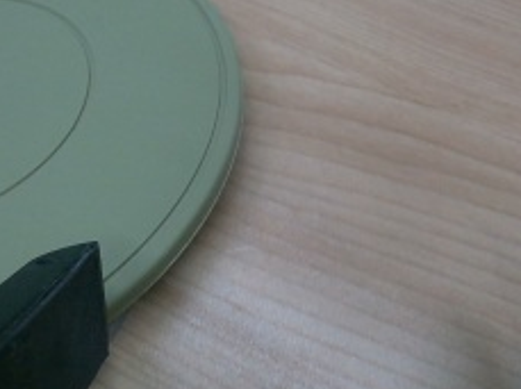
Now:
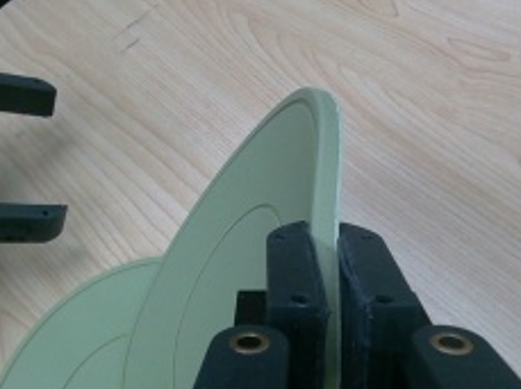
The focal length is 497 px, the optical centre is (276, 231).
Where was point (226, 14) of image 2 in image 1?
out of view
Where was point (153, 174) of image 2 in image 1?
out of view
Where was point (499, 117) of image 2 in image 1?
out of view
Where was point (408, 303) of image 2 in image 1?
on the gripper
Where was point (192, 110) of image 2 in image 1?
out of view
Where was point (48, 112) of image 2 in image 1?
out of view
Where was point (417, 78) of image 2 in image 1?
out of view
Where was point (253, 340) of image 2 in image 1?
on the gripper
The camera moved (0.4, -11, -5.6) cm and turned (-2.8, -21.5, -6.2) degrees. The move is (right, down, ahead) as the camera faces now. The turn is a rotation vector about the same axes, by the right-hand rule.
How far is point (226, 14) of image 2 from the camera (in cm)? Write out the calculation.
In image 1: out of view, so can't triangulate
Depth ≈ 34.2 cm
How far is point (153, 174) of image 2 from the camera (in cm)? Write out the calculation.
In image 1: out of view, so can't triangulate
Depth ≈ 28.9 cm
